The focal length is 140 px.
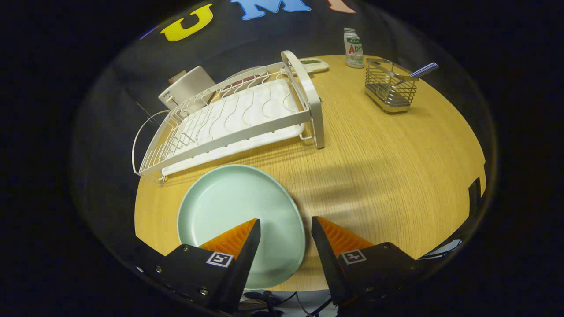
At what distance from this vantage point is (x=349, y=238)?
92mm

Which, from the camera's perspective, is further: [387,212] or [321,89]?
[321,89]

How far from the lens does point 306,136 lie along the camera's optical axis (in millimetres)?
233

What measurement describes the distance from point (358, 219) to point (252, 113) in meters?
0.303

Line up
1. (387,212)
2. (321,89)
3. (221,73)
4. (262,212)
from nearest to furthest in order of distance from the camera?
(387,212) → (262,212) → (321,89) → (221,73)

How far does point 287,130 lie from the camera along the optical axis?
0.723 ft

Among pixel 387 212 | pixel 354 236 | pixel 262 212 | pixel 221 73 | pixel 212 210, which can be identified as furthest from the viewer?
pixel 221 73

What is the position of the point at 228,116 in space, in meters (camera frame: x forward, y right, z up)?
(0.316, -0.139, 0.132)

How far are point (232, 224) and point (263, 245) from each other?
0.184 ft

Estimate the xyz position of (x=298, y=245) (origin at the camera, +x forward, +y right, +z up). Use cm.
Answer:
(13.6, 1.3, -10.4)

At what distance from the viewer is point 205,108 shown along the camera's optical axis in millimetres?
375

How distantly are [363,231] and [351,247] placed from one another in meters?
0.066

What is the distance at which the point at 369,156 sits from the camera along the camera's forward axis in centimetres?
18.0

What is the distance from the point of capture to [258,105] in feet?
1.011

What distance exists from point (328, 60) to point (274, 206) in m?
0.651

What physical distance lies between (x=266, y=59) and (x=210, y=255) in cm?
84.0

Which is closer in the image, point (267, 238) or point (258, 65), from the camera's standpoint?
point (267, 238)

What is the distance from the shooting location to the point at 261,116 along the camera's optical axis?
284mm

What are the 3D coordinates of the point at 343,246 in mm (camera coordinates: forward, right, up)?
(82, 42, -68)

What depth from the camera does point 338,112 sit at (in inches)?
9.73

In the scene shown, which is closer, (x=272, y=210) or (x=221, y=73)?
(x=272, y=210)

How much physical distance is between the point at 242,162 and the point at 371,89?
0.316 meters

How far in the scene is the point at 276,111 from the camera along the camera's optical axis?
281mm
